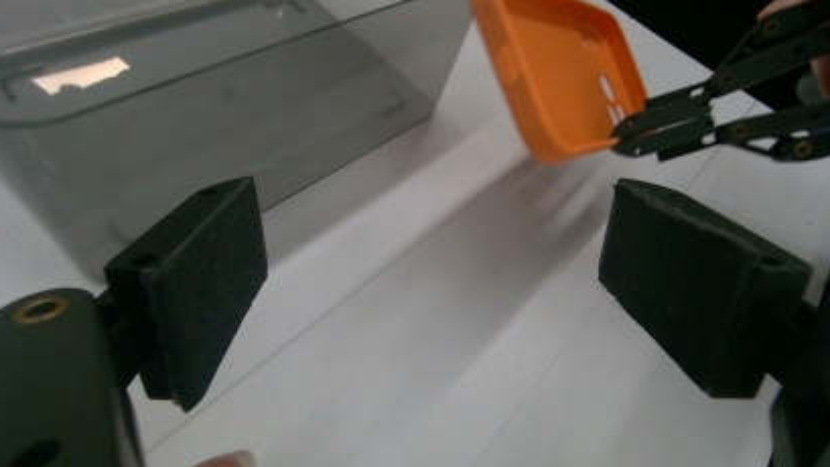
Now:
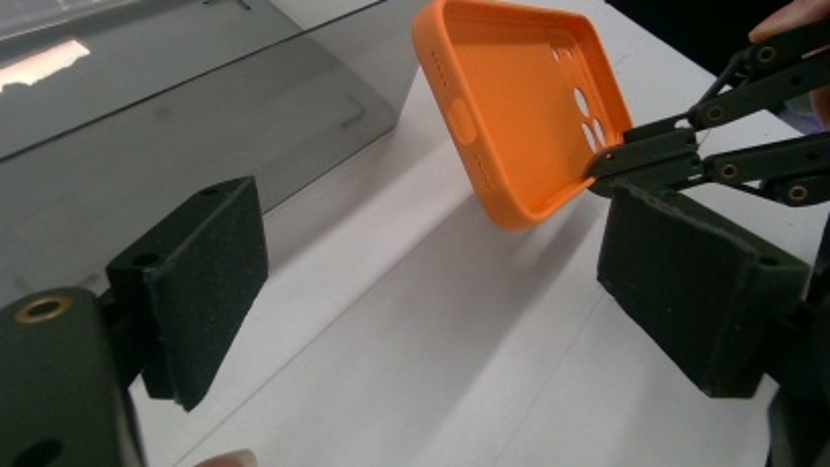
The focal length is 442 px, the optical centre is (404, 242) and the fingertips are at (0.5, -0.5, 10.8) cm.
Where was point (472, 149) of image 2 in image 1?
[515, 86]
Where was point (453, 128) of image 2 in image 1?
[500, 70]
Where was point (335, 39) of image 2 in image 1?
[380, 39]
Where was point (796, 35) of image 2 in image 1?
[797, 11]
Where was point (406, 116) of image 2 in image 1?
[442, 106]
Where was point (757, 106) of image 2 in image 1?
[764, 73]
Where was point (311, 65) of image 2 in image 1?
[357, 61]
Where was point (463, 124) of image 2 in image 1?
[508, 66]
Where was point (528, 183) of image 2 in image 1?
[563, 128]
